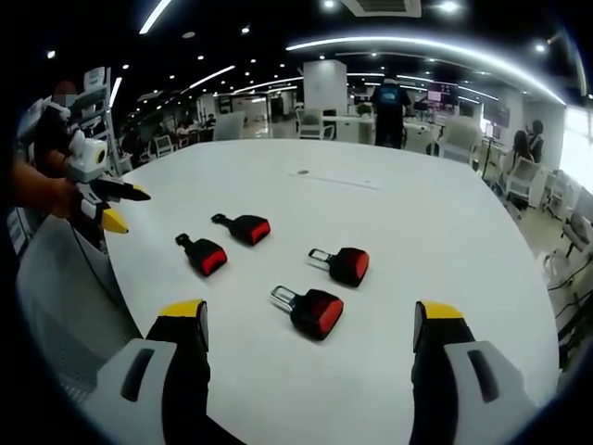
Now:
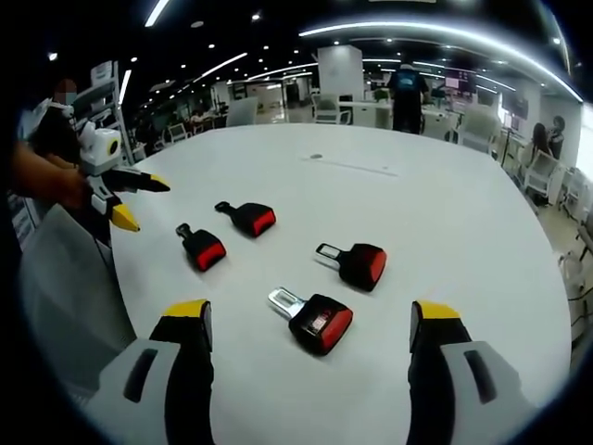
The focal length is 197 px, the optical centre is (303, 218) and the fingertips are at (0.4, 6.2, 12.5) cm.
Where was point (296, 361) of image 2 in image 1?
[296, 347]
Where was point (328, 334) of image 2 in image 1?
[324, 321]
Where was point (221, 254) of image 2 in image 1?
[223, 260]
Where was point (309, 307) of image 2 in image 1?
[306, 300]
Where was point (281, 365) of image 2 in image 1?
[284, 351]
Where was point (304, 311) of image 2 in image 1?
[302, 304]
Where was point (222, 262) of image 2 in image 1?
[224, 267]
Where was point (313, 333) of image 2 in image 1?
[312, 320]
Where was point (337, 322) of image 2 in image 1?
[331, 311]
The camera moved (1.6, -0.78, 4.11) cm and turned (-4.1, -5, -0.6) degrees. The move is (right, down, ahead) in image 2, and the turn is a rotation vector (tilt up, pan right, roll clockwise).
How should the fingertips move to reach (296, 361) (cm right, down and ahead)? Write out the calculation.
Match in image 1: (296, 347)
Lens distortion: too large to triangulate
Estimated depth ≈ 15.1 cm
Right of the camera ≈ -0.6 cm
Down from the camera ≈ 13.6 cm
From the fingertips = (right, down, depth) − fingertips = (-0.6, 13.6, 15.1) − (0.4, 6.2, 12.5) = (-1.0, 7.4, 2.6) cm
Would the fingertips close on that exact spot? no
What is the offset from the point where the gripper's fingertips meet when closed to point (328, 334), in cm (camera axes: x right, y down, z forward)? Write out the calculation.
Match in image 1: (324, 321)
Lens distortion: too large to triangulate
Estimated depth ≈ 15.1 cm
Right of the camera ≈ 2.2 cm
Down from the camera ≈ 10.2 cm
From the fingertips = (right, down, depth) − fingertips = (2.2, 10.2, 15.1) − (0.4, 6.2, 12.5) = (1.8, 4.0, 2.6) cm
Would the fingertips close on that exact spot? no
